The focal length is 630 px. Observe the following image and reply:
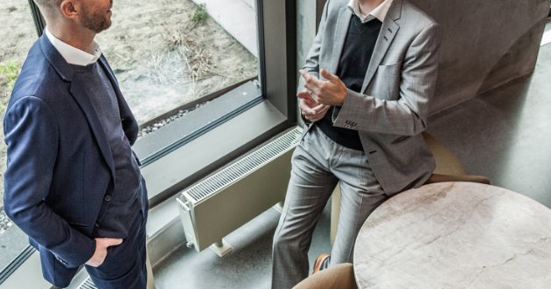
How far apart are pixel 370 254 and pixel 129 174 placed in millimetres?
899

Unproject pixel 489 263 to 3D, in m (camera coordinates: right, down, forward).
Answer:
(0.73, 0.41, 2.26)

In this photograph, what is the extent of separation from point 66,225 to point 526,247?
1.58 m

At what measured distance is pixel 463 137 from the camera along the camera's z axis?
13.1ft

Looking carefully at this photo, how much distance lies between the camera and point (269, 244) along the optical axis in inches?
130

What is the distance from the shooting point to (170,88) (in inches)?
130

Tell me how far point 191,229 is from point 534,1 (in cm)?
256

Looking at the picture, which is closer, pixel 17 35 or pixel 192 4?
pixel 17 35

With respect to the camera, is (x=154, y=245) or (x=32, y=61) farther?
(x=154, y=245)

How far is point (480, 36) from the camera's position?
12.9 feet

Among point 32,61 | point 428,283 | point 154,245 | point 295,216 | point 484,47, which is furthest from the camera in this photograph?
point 484,47

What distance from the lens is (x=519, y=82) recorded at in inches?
175

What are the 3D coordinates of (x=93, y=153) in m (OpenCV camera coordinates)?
(-0.54, 0.03, 1.85)

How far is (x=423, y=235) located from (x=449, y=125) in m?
1.86

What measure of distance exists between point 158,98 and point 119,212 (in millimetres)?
1307

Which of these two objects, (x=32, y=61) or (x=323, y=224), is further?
(x=323, y=224)

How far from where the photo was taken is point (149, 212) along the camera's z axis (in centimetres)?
324

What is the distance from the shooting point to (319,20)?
316cm

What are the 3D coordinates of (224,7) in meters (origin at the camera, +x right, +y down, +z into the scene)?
(-0.27, -0.72, 3.32)

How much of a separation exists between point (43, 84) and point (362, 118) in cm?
111

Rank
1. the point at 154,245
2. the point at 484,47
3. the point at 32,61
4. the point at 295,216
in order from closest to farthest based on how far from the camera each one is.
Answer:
the point at 32,61 → the point at 295,216 → the point at 154,245 → the point at 484,47

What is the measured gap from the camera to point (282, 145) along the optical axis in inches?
126

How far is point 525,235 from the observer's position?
2372mm
